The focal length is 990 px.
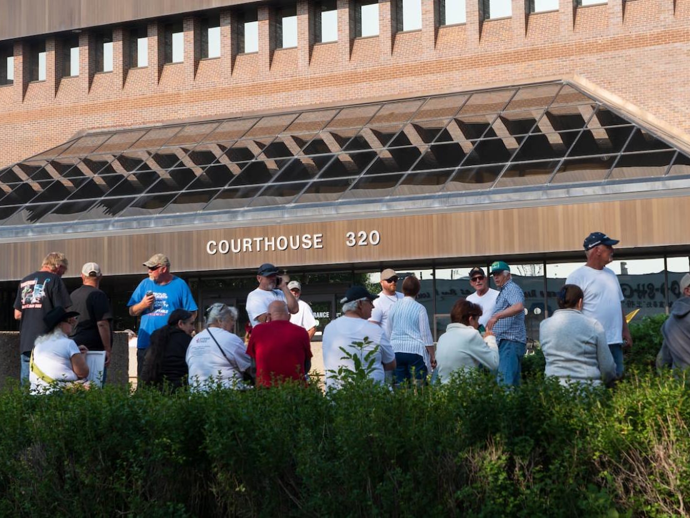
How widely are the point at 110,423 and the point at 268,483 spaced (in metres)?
1.05

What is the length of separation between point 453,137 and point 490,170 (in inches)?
88.2

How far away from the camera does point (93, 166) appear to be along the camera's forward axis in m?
27.1

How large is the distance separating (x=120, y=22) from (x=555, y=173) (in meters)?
15.7

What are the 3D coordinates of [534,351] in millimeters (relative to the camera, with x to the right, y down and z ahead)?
(2324, 1129, 12145)

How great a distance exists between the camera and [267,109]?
1116 inches

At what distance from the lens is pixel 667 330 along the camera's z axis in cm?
813

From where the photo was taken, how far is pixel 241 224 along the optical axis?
2201 cm

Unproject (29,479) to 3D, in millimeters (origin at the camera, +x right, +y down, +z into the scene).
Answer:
(-1860, 1297, 5885)

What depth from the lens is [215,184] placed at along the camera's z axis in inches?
945

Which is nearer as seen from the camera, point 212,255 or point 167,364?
point 167,364

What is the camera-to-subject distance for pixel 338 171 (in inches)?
900

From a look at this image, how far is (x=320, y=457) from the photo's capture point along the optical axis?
528cm

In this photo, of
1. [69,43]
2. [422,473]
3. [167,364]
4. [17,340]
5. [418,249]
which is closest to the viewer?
[422,473]

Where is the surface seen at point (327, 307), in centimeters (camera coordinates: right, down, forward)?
(-40, 114, 2337)

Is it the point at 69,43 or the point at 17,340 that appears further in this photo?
the point at 69,43

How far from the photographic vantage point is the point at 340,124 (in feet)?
84.0

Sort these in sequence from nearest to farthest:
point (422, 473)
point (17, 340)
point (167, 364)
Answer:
point (422, 473), point (167, 364), point (17, 340)

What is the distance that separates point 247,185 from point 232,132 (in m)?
4.24

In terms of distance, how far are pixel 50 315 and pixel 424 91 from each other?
19053mm

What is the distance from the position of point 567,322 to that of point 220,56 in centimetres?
2335

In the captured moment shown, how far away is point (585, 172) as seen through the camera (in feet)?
65.4

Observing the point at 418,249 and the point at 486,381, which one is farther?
the point at 418,249
